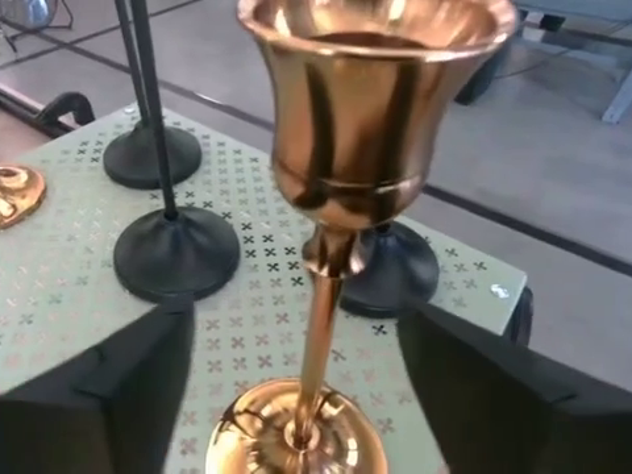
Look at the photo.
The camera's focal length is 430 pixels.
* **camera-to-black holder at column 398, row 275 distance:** 0.21 m
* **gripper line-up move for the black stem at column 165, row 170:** 0.05 m to the left and 0.02 m up
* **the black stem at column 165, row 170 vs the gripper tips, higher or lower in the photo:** higher
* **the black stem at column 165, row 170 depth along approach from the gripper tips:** 0.10 m
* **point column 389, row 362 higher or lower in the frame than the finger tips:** lower
